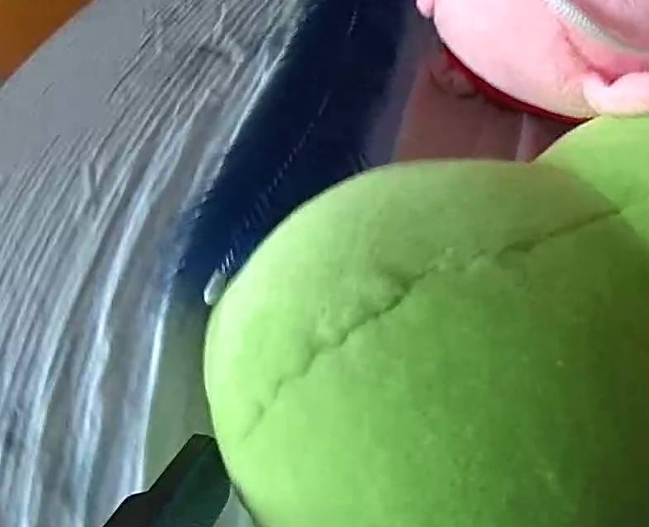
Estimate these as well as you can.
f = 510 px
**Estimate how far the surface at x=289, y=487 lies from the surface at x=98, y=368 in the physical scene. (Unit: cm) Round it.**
Approximately 15 cm.

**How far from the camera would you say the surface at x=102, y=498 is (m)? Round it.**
Estimated at 0.16 m.

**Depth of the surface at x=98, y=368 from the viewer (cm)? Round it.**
19 cm from the camera.

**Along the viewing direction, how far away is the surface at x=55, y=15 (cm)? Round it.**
Approximately 56 cm.

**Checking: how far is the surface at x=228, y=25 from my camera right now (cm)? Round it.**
31 cm.

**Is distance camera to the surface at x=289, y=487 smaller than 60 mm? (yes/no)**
No

